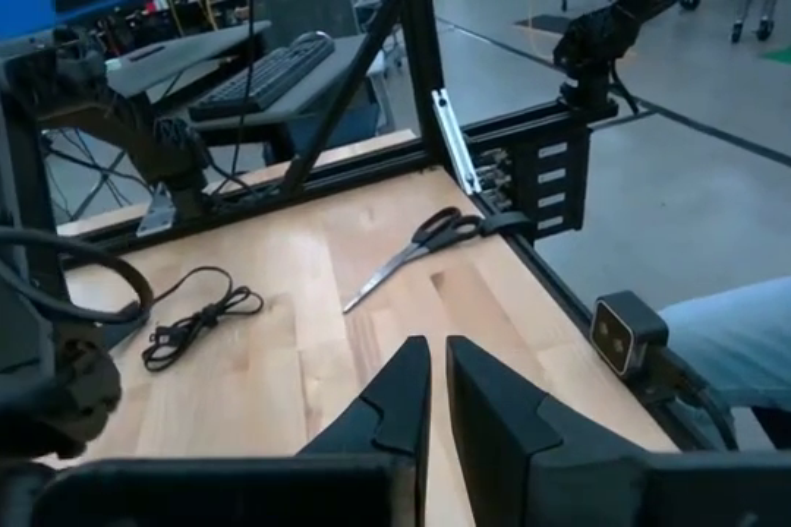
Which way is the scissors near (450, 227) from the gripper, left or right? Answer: Right, as far as I can tell.
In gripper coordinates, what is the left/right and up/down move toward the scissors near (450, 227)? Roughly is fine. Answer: Move the gripper 2 in to the right and 3 in down.
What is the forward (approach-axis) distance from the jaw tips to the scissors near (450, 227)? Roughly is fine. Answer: About 16 in, forward only.
